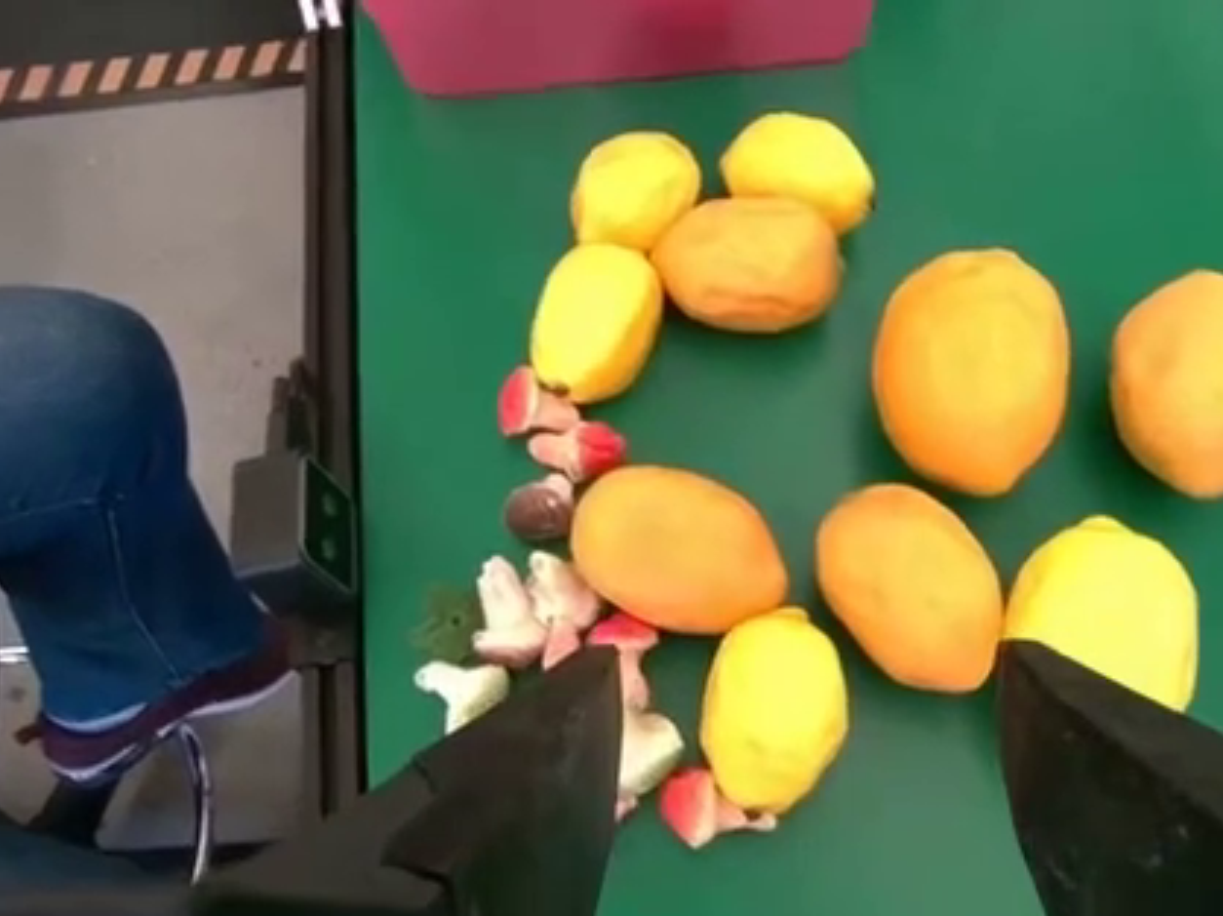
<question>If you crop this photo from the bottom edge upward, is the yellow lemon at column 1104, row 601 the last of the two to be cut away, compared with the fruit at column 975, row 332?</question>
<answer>no</answer>
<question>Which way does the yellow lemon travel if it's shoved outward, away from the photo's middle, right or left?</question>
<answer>right</answer>
